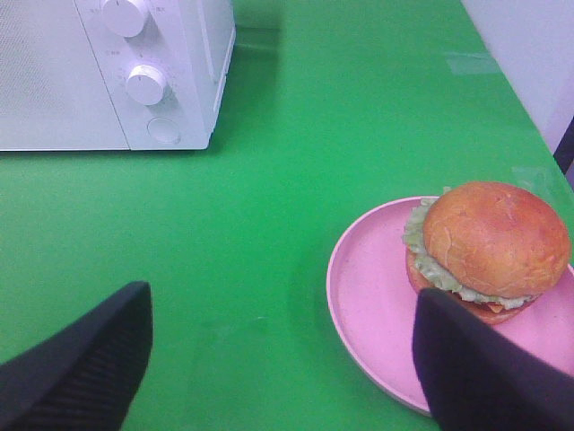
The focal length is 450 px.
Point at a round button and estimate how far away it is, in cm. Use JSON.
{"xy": [124, 17], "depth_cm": 39.1}
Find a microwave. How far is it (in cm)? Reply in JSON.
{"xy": [100, 74], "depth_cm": 44.8}
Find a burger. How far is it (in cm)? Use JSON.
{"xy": [487, 242], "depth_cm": 32.1}
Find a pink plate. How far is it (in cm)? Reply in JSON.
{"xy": [371, 296], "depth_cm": 39.7}
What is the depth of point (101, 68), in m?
0.444
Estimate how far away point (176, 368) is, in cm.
36.3
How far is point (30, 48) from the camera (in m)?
0.432
